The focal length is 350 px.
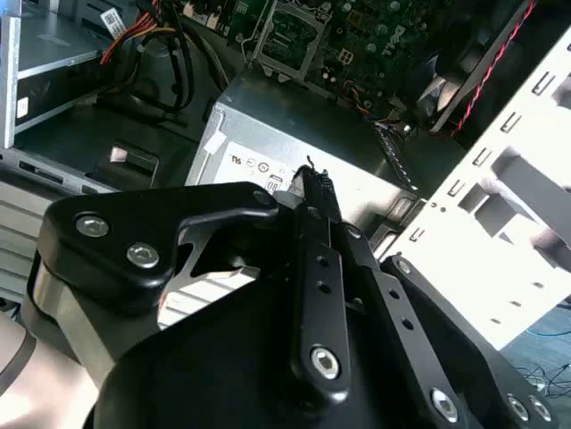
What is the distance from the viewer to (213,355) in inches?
2.51

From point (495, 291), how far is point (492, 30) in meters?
0.390

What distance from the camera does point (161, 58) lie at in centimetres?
33.4

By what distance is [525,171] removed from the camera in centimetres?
35.5

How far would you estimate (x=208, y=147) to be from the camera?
0.711 ft

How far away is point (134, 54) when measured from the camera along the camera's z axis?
12.57 inches

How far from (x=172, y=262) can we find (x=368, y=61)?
30.1 cm

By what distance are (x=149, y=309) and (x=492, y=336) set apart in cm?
59.4

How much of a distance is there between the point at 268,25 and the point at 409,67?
0.132m

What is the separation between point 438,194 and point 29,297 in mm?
201

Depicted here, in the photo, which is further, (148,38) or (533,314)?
(533,314)

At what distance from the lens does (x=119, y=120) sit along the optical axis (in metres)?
0.345

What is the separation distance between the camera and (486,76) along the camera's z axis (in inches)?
6.92

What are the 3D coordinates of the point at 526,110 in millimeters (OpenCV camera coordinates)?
(127, -53, 182)

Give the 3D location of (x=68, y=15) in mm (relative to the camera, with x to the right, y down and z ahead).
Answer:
(-193, -175, 311)

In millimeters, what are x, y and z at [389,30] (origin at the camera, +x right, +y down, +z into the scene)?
(91, -158, 306)

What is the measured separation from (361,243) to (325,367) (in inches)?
2.51

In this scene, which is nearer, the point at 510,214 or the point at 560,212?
the point at 560,212

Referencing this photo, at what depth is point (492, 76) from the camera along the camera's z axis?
7.43 inches

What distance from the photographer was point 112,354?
0.065m

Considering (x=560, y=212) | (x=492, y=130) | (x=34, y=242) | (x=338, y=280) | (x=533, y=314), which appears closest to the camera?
(x=338, y=280)

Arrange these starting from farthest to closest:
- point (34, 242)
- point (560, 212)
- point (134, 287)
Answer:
1. point (560, 212)
2. point (34, 242)
3. point (134, 287)

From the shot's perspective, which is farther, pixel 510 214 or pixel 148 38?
pixel 510 214
